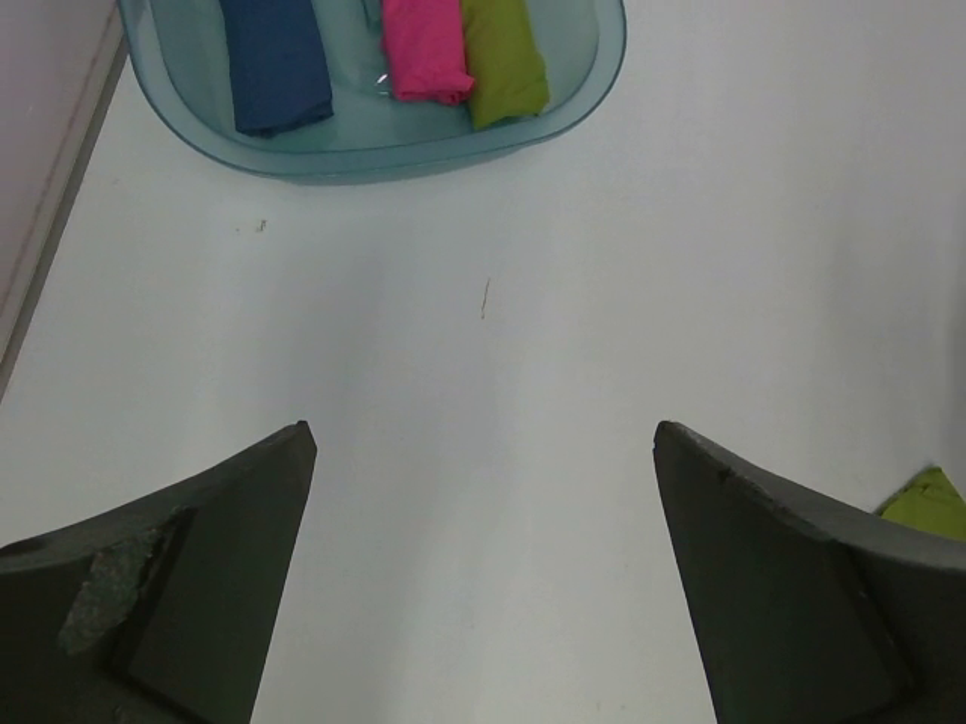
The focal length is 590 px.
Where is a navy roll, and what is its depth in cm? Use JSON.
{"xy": [276, 53], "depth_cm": 33.9}
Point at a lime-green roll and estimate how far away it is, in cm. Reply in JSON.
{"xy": [504, 61], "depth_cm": 35.1}
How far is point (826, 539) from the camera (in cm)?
7.7
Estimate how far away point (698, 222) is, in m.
0.387
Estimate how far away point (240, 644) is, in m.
0.106
